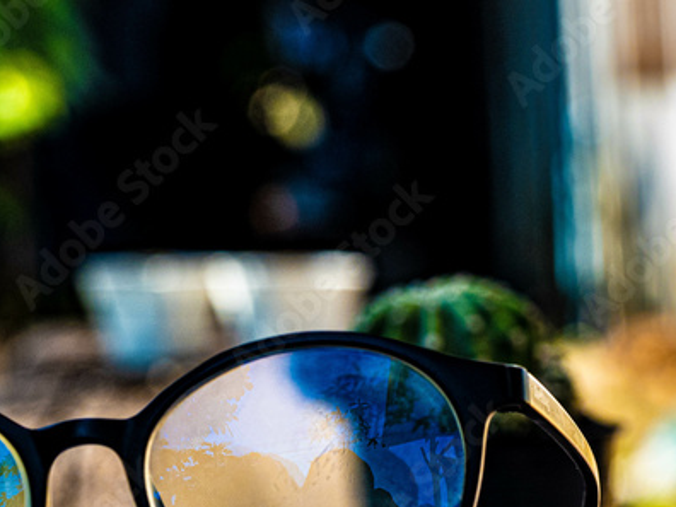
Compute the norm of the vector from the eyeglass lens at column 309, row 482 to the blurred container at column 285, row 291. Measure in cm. 51.4 cm.
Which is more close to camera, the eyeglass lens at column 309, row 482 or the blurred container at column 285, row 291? The eyeglass lens.
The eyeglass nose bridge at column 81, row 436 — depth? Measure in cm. 25.8 cm.
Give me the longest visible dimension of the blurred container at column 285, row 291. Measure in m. 0.080 m.
